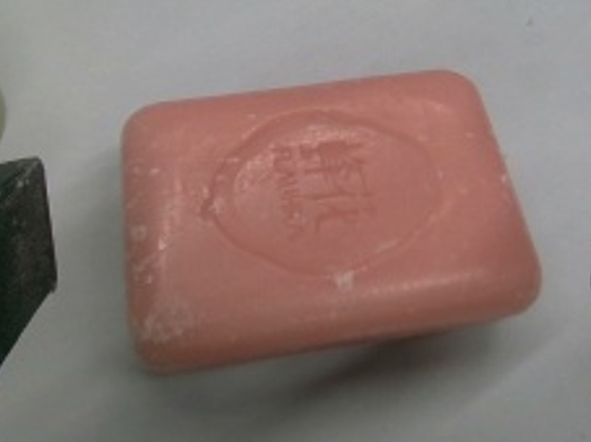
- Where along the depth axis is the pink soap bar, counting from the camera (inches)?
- 4.0 inches.
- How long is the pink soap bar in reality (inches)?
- 2.9 inches.
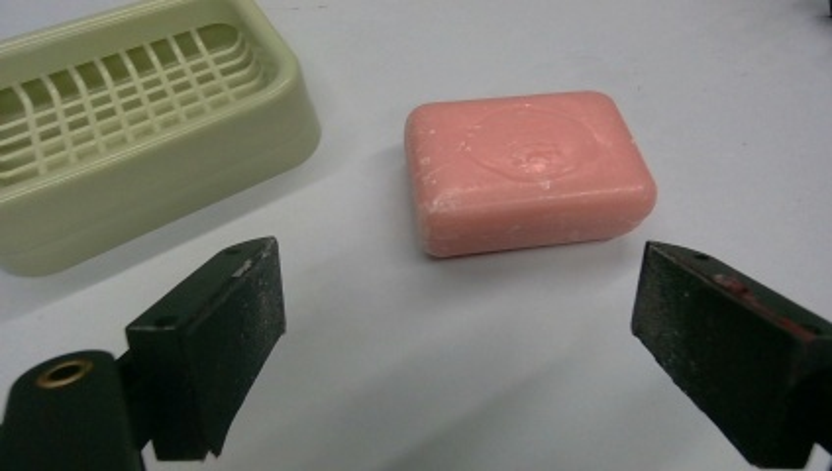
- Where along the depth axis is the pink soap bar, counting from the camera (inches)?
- 5.2 inches.
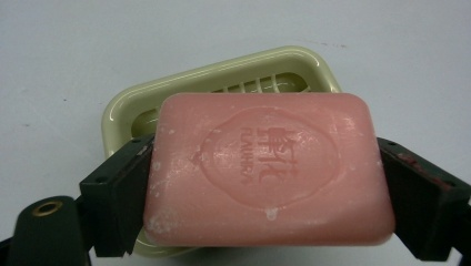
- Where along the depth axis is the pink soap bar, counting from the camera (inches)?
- 2.8 inches.
